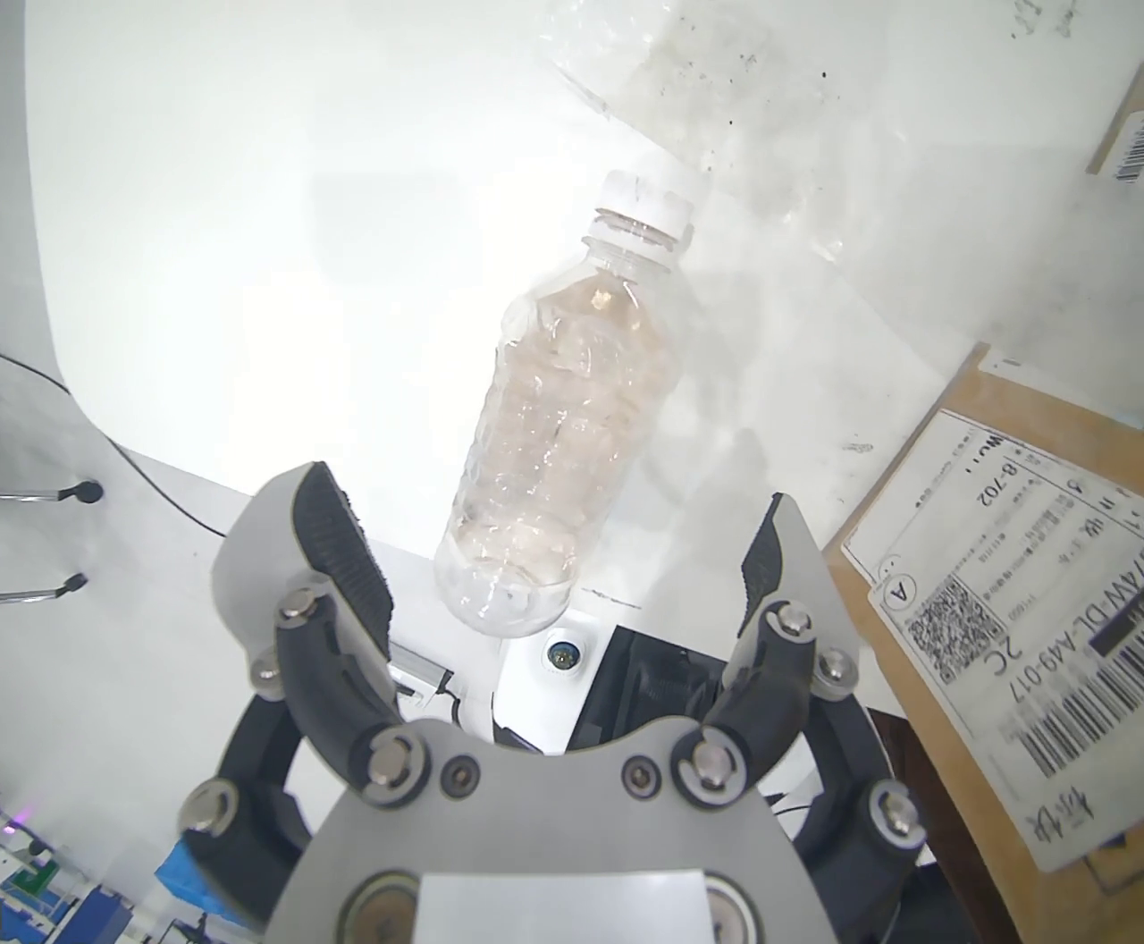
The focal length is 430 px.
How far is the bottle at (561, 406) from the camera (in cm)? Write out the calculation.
True size: about 17.3 cm
Endpoints: (459, 618), (665, 192)
Size in the image = sqrt((665 - 459)^2 + (618 - 192)^2) = 473 px
Depth = focal length * true size / size in the image = 430 * 17.3 / 473 = 15.7 cm
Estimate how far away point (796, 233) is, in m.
0.157
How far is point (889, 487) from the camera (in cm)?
18.5
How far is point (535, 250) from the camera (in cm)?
17.3
